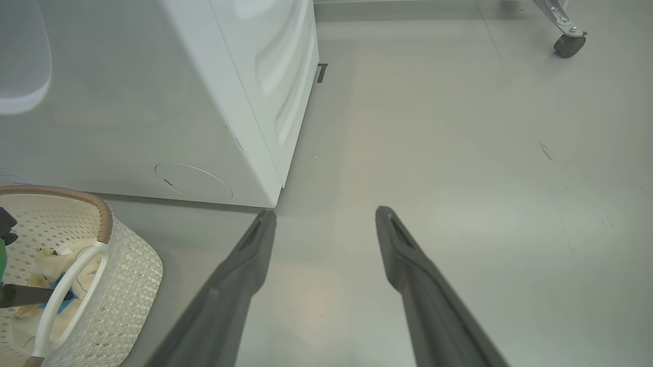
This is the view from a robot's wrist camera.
(1) From the camera, how far is the round cover near (194,180)?
A: 11 cm
B: 20 cm
C: 36 cm
D: 6 cm
Solution: C: 36 cm
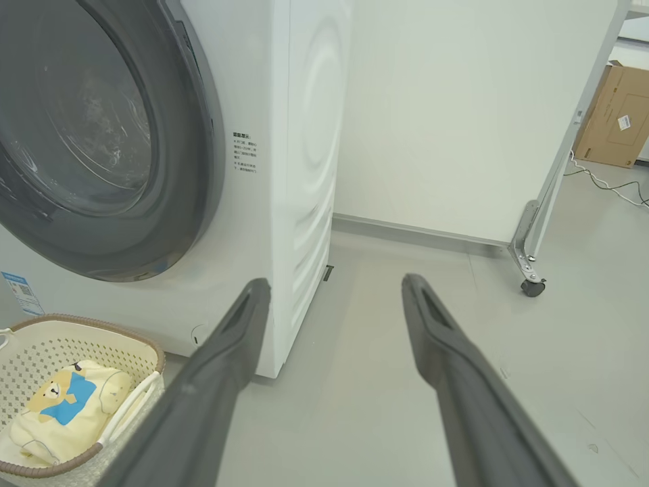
(2) From the camera, how far is the caster near (532,287)?
A: 665 cm
B: 94 cm
C: 346 cm
D: 180 cm
Solution: B: 94 cm
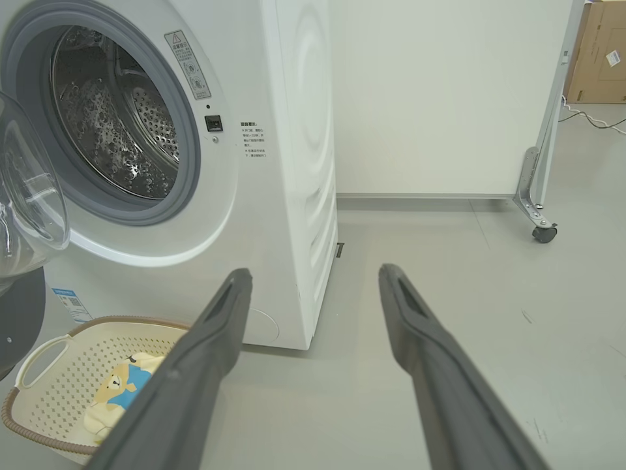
(3) From the camera, how far is the basket near (64,365)?
A: 57 cm
B: 114 cm
Solution: A: 57 cm
